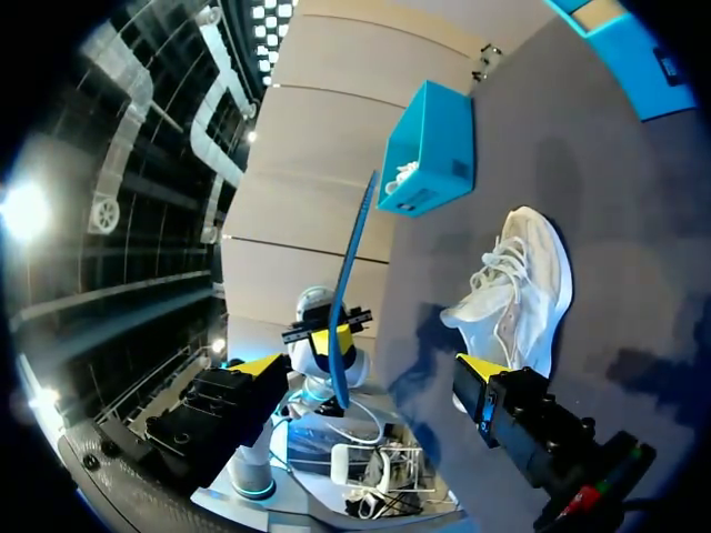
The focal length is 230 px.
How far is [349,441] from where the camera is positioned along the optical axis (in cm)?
206.7

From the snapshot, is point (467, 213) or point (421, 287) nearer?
point (467, 213)

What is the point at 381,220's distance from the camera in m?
1.879

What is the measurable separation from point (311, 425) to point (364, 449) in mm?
735

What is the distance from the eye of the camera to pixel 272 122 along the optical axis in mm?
1563

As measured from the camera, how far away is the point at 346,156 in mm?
1792

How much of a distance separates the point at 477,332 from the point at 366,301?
168.4 centimetres

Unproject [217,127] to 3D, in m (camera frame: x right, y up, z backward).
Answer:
(-3.933, 3.731, -4.130)

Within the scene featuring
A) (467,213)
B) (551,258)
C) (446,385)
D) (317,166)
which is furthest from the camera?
(317,166)

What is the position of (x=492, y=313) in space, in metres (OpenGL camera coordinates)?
(0.124, -0.041, -0.213)

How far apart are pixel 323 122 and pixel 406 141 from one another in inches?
50.30

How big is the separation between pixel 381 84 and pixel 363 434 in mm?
3530

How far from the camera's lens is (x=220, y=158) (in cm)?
452.3

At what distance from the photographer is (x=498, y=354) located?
27.9cm

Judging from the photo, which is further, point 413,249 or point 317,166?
point 317,166

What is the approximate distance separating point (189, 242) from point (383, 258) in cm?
551.8

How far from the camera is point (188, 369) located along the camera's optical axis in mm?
4491

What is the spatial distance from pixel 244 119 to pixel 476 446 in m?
7.419

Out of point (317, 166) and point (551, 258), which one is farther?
point (317, 166)

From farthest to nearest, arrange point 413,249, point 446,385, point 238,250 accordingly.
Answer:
1. point 238,250
2. point 413,249
3. point 446,385

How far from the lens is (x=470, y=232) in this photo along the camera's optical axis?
0.472m

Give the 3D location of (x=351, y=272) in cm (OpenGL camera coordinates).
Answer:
(-15.4, 0.4, -184.1)

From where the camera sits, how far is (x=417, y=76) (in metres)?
1.529
